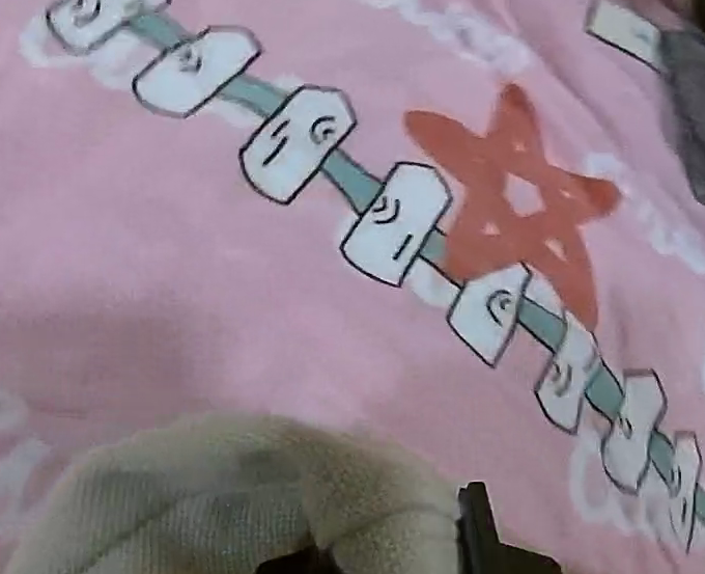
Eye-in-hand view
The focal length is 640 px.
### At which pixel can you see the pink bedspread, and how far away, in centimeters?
x=10, y=44, 24 centimeters

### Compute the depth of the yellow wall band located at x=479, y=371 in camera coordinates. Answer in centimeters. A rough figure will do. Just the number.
No yellow wall band in view

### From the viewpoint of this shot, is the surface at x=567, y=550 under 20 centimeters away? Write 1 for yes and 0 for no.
0

